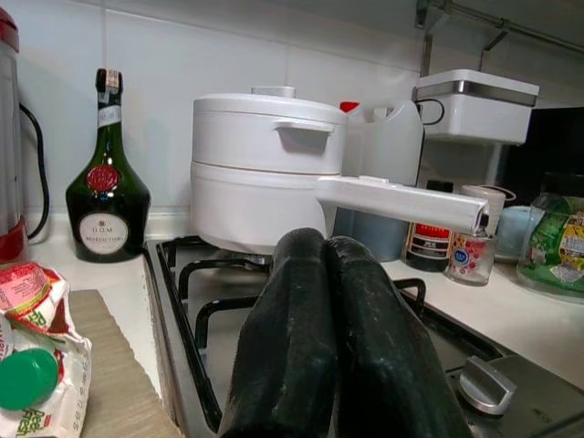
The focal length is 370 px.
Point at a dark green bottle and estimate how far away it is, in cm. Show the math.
Location: (109, 197)
Edges: (108, 68), (108, 262)
Size in pixels = 262 - 68 = 194 px
Real size ≈ 23.1 cm
Distance from the camera = focal length * real size / size in pixels = 370 * 23.1 / 194 = 44.1 cm
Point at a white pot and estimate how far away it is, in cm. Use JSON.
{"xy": [265, 174], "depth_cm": 37.6}
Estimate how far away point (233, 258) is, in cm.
38.6
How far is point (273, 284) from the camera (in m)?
0.070
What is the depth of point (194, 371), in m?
0.244
